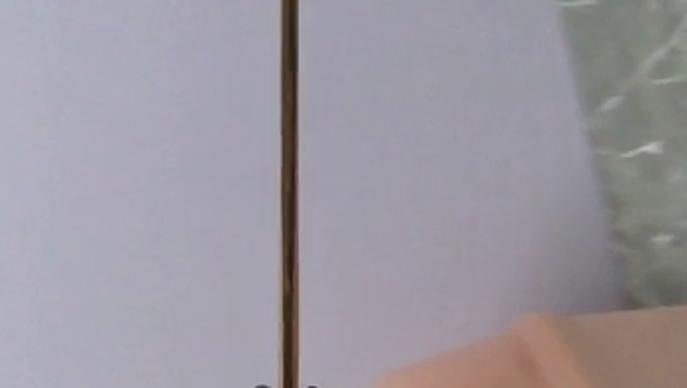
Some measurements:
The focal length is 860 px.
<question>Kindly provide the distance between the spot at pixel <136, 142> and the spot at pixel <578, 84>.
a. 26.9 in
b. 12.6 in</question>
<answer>b</answer>
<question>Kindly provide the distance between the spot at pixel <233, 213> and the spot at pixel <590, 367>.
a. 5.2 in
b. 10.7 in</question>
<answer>b</answer>
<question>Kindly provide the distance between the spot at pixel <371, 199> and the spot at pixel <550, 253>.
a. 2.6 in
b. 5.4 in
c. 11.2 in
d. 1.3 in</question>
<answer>b</answer>
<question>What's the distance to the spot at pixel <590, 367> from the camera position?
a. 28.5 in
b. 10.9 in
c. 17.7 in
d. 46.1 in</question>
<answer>c</answer>
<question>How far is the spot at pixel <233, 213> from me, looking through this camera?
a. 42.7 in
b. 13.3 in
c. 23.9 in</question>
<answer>c</answer>
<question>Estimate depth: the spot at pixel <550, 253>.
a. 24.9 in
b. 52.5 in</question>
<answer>a</answer>
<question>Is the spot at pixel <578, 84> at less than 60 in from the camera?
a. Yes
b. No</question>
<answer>a</answer>
